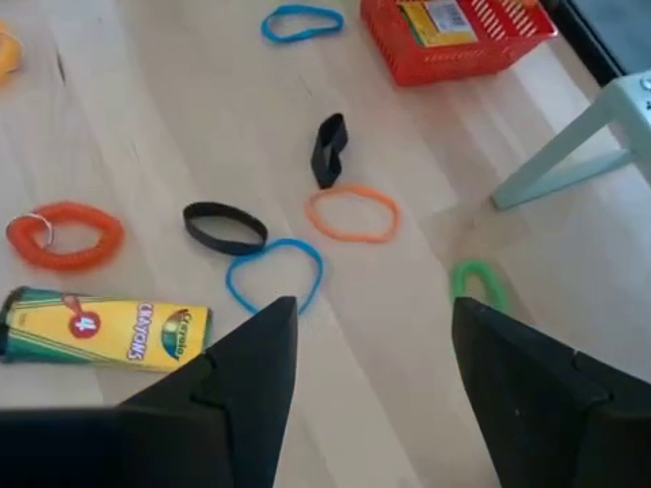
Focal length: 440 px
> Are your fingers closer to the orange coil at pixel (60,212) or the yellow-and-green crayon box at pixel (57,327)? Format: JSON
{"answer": "yellow-and-green crayon box"}
